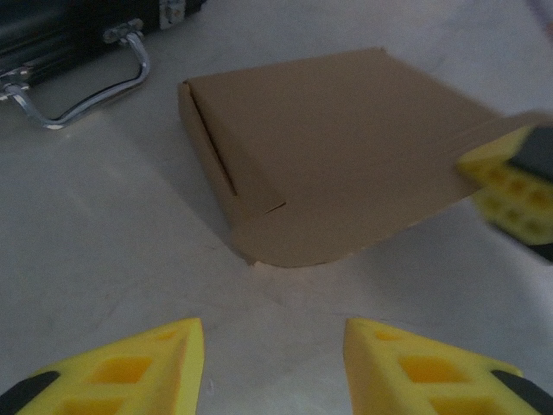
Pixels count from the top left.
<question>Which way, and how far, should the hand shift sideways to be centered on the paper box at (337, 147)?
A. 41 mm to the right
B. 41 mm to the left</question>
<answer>A.</answer>
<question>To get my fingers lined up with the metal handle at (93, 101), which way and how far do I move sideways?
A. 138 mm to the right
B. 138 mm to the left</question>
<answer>B.</answer>
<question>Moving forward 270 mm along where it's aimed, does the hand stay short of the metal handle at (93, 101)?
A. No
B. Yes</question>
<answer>A.</answer>
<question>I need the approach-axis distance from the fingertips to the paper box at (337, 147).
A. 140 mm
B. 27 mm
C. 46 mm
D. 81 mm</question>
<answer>A.</answer>
